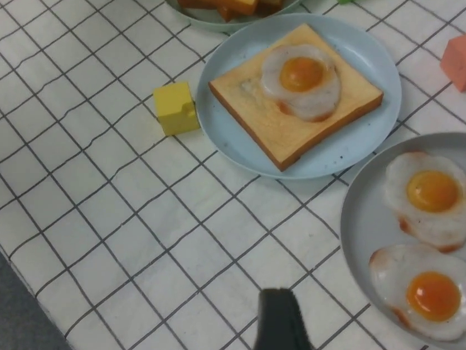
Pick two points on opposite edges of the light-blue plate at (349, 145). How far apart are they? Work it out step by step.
Actual size ≈ 18.8 cm
Endpoints: (196, 108), (400, 84)
Size in pixels = √((400 − 196)² + (108 − 84)²) = 205 px
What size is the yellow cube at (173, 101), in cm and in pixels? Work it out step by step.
Actual size ≈ 4.7 cm
Endpoints: (169, 84), (181, 133)
Size in pixels = √((181 − 169)² + (133 − 84)²) = 50 px
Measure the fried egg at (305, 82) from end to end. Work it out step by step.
Actual size ≈ 7.2 cm
Endpoints: (261, 82), (340, 82)
Size in pixels = 340 − 261 = 79 px
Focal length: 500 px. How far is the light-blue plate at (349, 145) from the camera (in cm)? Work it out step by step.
Depth = focal length × actual size / size in pixels = 500 × 18.8 / 205 = 45.9 cm
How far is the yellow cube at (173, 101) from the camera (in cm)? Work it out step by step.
Depth = focal length × actual size / size in pixels = 500 × 4.7 / 50 = 47.0 cm
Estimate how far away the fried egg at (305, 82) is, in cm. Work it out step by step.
Depth = focal length × actual size / size in pixels = 500 × 7.2 / 79 = 45.6 cm
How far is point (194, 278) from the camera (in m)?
0.43
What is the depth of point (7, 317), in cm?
121.6
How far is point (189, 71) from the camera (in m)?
0.53
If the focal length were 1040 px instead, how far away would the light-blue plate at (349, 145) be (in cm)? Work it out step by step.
Depth = focal length × actual size / size in pixels = 1040 × 18.8 / 205 = 95.4 cm
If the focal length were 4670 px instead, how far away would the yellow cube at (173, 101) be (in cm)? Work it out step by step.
Depth = focal length × actual size / size in pixels = 4670 × 4.7 / 50 = 439.0 cm
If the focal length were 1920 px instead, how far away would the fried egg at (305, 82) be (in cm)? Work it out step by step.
Depth = focal length × actual size / size in pixels = 1920 × 7.2 / 79 = 175.0 cm
